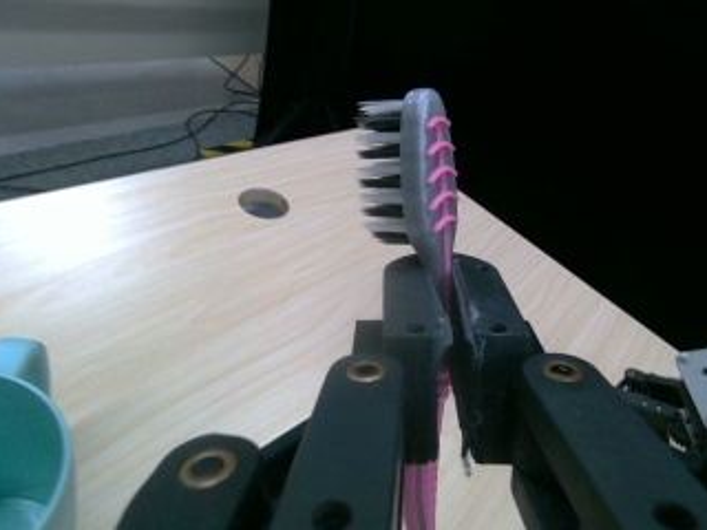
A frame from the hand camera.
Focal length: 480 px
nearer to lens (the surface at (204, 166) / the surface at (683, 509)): surface at (683, 509)
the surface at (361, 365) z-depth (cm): 7.3
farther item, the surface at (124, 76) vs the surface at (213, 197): surface at (124, 76)
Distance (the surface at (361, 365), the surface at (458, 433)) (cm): 30.5
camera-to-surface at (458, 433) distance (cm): 34.8
